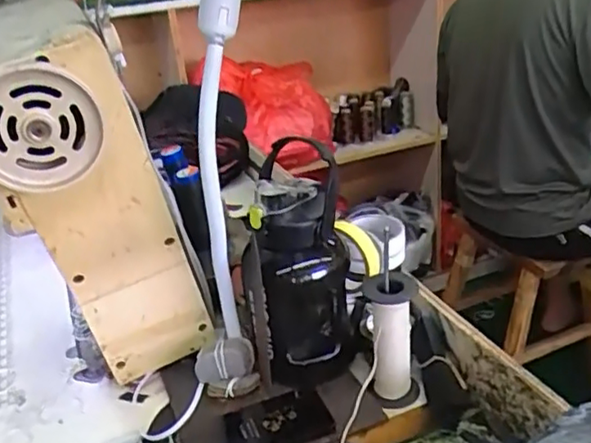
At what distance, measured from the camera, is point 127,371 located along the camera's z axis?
2.490 feet

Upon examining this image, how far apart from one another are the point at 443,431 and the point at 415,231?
1514 mm

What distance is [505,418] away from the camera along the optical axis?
660 millimetres

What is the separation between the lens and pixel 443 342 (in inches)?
29.05

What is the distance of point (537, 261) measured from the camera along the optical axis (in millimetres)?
1528

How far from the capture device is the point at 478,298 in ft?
6.786

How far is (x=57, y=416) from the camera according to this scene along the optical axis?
2.430 ft

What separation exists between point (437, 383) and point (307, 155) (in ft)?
3.616

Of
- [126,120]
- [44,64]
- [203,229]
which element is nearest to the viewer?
[44,64]

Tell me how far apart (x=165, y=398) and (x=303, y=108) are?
4.325 ft

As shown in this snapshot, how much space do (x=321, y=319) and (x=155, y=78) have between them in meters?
1.247

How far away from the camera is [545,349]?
1765 mm

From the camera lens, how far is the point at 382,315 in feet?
2.148

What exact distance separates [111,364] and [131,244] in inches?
6.40

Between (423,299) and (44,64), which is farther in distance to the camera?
(423,299)

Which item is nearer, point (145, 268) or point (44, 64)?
point (44, 64)

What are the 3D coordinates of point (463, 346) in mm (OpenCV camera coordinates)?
(188, 141, 697)

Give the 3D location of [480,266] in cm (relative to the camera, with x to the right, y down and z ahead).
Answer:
(69.3, 16.7, 233.4)

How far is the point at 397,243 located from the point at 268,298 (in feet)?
0.674

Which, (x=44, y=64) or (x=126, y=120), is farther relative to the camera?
(x=126, y=120)

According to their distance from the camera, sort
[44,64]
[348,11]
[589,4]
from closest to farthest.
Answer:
1. [44,64]
2. [589,4]
3. [348,11]

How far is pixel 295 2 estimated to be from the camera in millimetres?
2430

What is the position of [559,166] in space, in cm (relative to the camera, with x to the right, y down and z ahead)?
(60.7, -12.7, 142.5)
